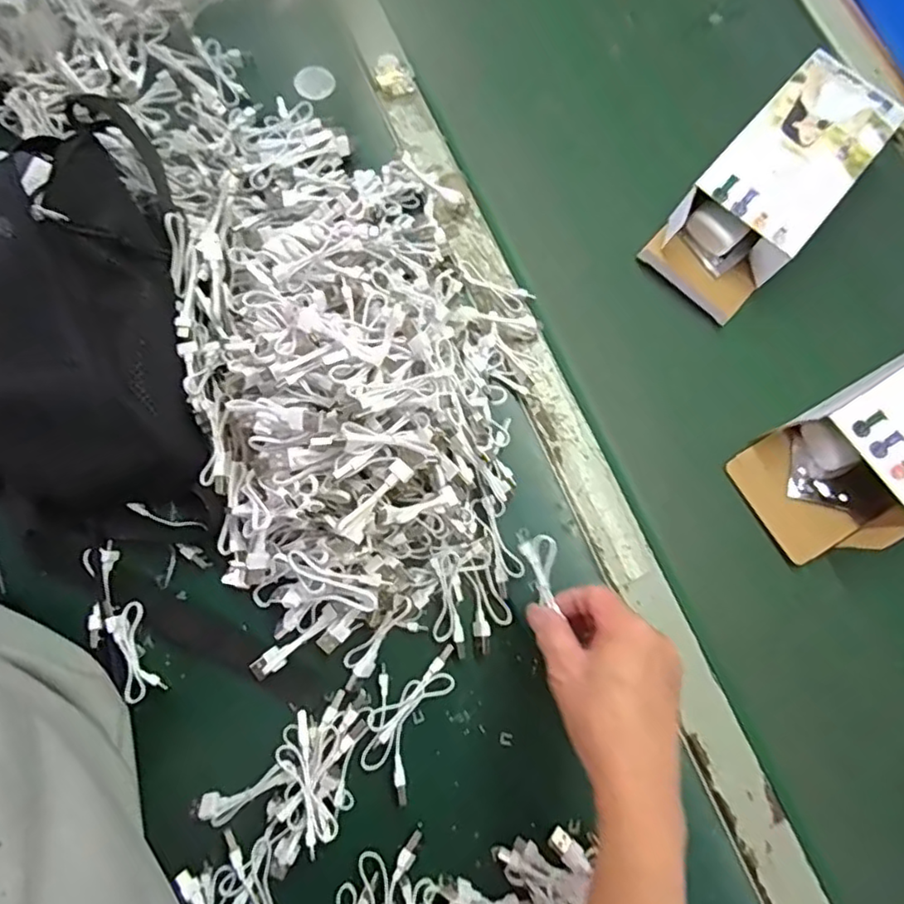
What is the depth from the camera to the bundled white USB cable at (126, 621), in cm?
42.4
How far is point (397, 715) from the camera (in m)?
0.41
